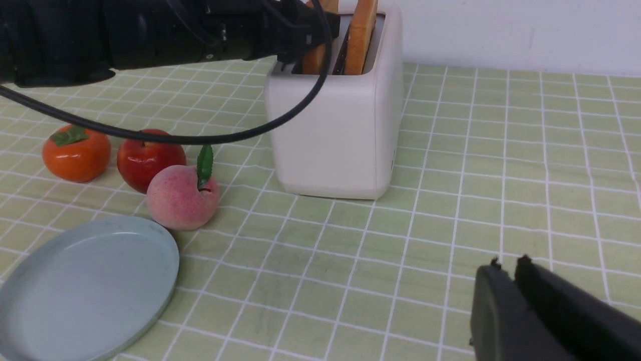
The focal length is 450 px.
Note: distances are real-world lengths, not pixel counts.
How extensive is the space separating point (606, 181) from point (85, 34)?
54.6 cm

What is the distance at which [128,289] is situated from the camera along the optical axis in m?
0.489

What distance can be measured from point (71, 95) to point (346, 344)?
710mm

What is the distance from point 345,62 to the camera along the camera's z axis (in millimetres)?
489

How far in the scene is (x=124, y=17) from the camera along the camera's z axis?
11.97 inches

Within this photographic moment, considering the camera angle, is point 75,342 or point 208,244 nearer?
point 75,342

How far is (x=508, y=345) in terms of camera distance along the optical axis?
3.20 inches

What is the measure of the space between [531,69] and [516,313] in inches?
29.61

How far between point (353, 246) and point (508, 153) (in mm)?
250

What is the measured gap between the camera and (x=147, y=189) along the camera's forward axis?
520 millimetres

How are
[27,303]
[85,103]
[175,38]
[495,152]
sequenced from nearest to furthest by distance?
[175,38], [27,303], [495,152], [85,103]

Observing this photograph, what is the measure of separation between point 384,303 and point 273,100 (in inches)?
9.09

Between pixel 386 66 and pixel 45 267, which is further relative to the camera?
pixel 45 267

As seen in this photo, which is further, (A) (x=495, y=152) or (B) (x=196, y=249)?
(A) (x=495, y=152)

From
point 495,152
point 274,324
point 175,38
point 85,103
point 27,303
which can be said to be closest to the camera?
point 175,38

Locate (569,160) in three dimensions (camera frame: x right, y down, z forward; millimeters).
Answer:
(299, -36, 570)

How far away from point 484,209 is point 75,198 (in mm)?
528

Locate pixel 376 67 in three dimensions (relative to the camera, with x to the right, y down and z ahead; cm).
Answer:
(4.6, -12.0, 45.1)

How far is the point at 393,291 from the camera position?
17.89 inches

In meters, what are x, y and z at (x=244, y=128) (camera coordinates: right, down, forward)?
(-0.132, -0.093, 0.699)

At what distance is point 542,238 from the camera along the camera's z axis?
19.03 inches

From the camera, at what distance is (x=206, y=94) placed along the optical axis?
790mm

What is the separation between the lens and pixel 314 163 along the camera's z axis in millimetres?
500
